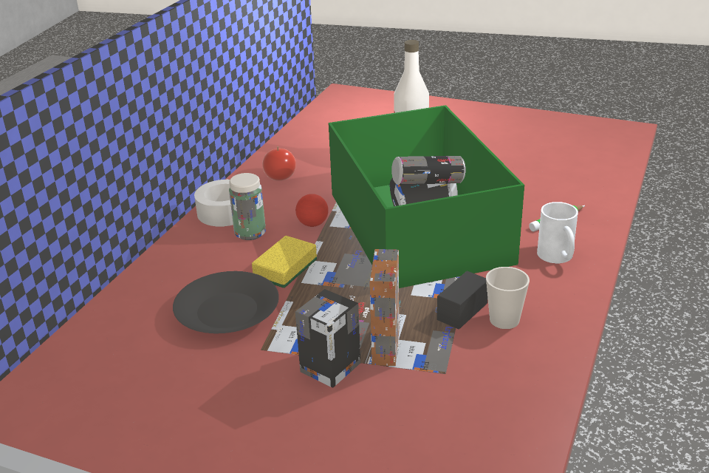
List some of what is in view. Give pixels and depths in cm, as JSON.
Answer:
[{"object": "can", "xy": [428, 170], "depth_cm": 162.8}, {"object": "mug", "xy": [557, 232], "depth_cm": 159.0}]

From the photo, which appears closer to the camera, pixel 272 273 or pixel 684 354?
pixel 272 273

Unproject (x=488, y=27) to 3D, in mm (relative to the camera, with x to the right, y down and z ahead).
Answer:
(770, -1199, 4968)

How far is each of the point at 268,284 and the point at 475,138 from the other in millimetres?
506

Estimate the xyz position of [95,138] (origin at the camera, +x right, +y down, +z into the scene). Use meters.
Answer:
(-0.477, -0.180, 1.595)

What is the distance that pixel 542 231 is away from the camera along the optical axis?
161.2cm

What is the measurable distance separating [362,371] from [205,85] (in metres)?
0.842

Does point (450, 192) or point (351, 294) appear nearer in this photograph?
point (351, 294)

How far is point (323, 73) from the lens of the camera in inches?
178.34

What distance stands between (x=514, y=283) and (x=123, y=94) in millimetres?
813

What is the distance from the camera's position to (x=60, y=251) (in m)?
1.558

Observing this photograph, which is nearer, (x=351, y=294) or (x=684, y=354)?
(x=351, y=294)

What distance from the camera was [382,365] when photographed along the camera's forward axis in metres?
1.390

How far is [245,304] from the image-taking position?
1.540 metres

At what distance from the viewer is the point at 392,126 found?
1831 millimetres

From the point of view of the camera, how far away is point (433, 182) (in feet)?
5.416

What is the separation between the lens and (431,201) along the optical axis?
1.496 m

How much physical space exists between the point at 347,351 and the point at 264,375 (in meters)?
0.143
